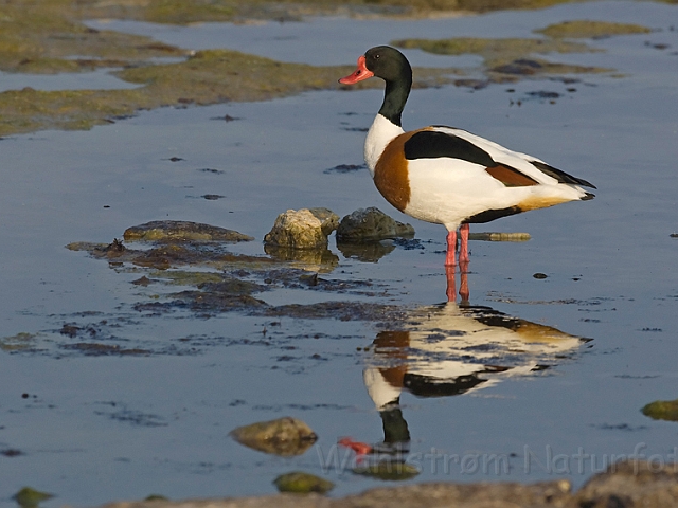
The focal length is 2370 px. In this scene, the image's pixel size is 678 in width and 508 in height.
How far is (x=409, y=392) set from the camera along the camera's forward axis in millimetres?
12546

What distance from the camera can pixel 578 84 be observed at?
35.1 m

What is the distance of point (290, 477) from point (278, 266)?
295 inches

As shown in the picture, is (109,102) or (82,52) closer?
(109,102)

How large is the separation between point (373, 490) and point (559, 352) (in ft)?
15.4

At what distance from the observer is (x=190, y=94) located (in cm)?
3124

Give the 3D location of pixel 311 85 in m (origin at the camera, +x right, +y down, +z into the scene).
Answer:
(-0.39, -2.41, 33.88)

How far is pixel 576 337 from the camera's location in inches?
571

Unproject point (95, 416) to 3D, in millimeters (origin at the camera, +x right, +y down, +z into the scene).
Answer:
(-1190, 796, 11620)

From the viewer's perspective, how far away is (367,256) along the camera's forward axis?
18640mm

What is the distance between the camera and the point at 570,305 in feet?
52.3

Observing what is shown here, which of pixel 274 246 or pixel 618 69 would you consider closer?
pixel 274 246

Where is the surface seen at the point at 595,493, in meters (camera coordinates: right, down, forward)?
(0.99, 0.92, 9.12)

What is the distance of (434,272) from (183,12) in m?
31.1

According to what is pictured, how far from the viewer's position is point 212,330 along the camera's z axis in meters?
14.3

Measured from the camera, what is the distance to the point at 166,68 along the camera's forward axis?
33.3 metres

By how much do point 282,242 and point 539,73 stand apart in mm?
18727

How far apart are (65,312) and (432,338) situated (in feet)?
7.74

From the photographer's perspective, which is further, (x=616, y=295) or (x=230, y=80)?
(x=230, y=80)

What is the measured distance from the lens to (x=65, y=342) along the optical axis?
1371 cm

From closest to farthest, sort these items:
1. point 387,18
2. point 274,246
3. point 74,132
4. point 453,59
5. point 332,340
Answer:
point 332,340
point 274,246
point 74,132
point 453,59
point 387,18

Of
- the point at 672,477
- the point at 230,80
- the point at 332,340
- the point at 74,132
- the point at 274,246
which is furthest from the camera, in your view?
the point at 230,80

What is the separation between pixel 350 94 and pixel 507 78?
3487 mm
